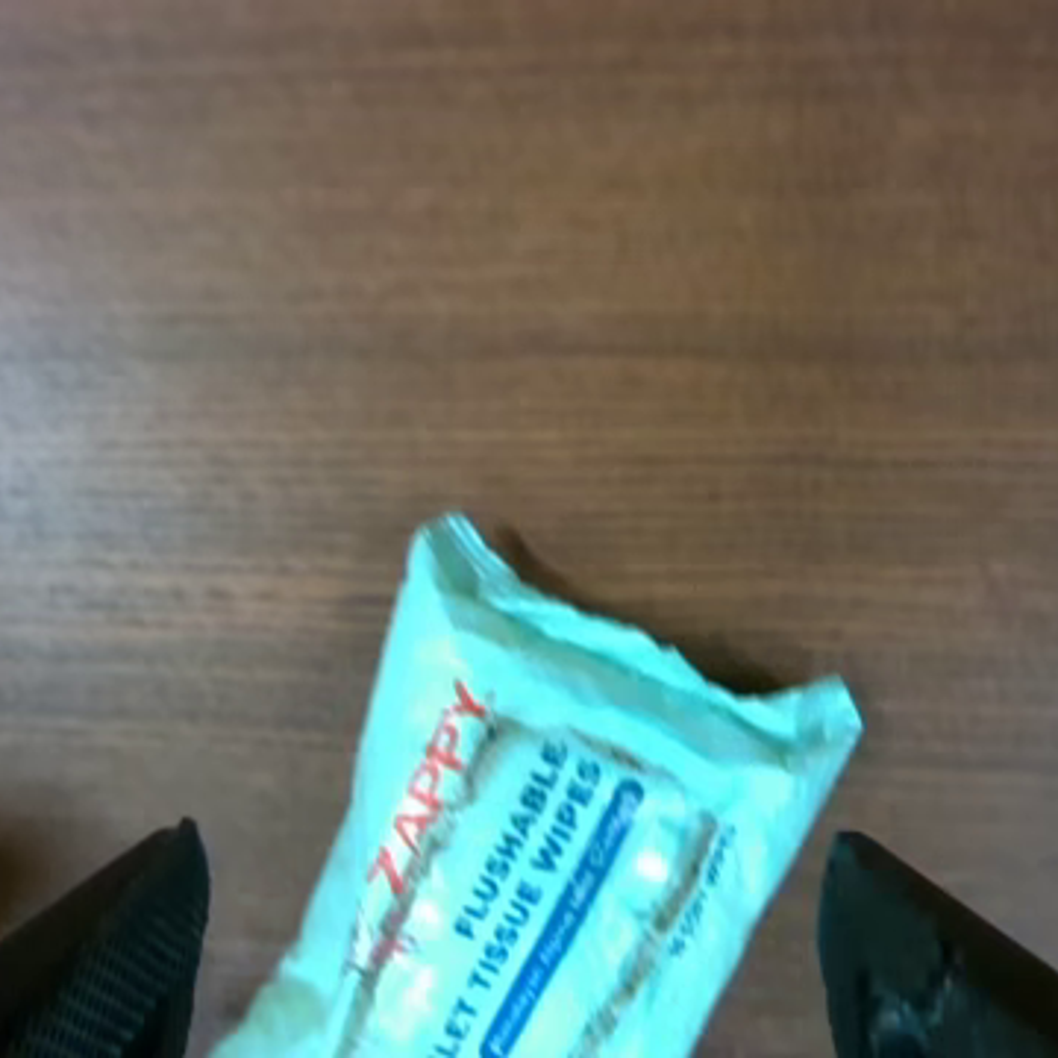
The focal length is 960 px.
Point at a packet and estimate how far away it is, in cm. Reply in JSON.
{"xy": [589, 794], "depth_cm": 14.3}
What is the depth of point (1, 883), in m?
0.180
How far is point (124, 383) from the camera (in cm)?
18.4
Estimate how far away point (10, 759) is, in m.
0.181
